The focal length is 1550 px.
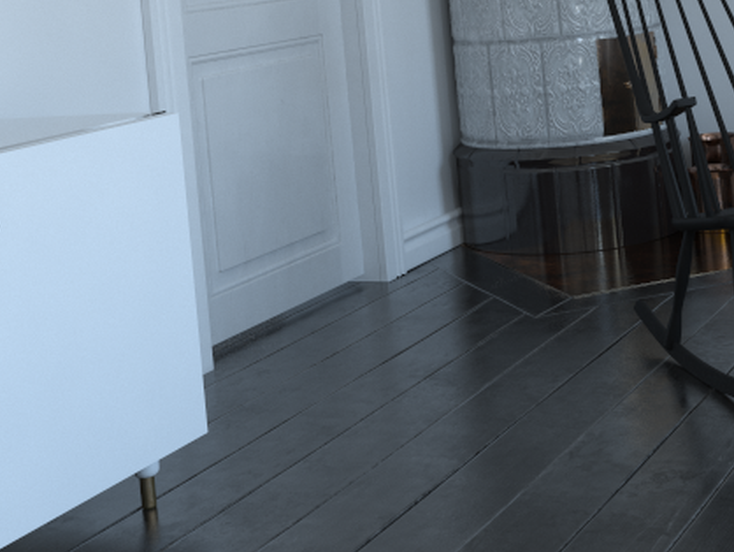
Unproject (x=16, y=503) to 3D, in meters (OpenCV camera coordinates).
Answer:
(-0.55, 0.35, 2.64)

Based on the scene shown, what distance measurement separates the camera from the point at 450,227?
5205mm

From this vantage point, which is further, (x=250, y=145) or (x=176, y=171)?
(x=250, y=145)

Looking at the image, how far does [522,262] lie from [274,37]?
1.09 m

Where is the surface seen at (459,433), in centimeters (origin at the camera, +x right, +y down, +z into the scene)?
(19, 32, 331)

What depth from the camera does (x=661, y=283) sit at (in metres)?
4.40

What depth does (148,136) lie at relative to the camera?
289 cm

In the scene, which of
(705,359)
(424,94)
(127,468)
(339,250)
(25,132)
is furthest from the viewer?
(25,132)

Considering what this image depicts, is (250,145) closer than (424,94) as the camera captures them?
Yes

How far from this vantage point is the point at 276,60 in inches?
173

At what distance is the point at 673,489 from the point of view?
2852 mm

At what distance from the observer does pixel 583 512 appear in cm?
280

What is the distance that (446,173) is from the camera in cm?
521

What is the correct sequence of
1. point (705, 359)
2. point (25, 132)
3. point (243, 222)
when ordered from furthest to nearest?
point (25, 132) → point (243, 222) → point (705, 359)

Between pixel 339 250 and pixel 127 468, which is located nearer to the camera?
pixel 127 468

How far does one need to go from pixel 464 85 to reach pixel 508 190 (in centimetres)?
39

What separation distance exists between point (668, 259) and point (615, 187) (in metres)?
0.33

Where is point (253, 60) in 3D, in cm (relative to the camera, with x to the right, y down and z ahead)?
(-32, -59, 430)

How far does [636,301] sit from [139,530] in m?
1.73

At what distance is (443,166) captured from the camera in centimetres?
519

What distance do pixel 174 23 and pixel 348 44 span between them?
97cm

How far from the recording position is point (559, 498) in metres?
2.88

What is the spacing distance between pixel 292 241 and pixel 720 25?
5.77 ft
